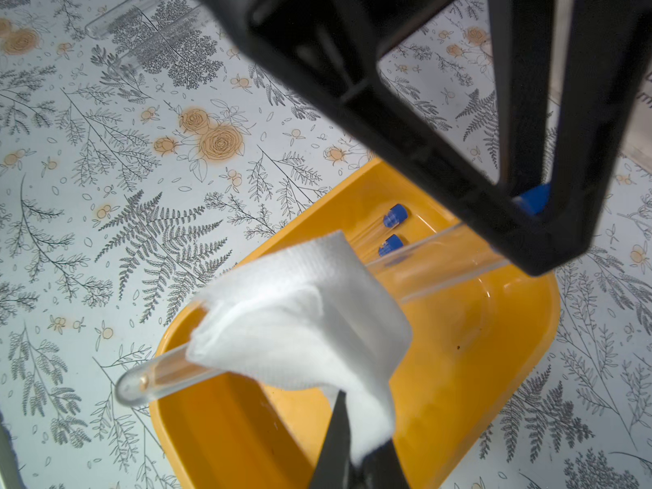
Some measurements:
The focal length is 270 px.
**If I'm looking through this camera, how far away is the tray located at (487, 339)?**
8 inches

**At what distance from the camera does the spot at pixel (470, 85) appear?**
12 inches

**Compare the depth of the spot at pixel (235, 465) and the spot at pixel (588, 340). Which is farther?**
The spot at pixel (588, 340)

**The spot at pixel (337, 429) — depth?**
3 inches

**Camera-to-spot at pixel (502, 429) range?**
8 inches

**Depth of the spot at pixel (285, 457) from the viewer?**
8 inches

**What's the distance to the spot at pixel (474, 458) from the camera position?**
8 inches

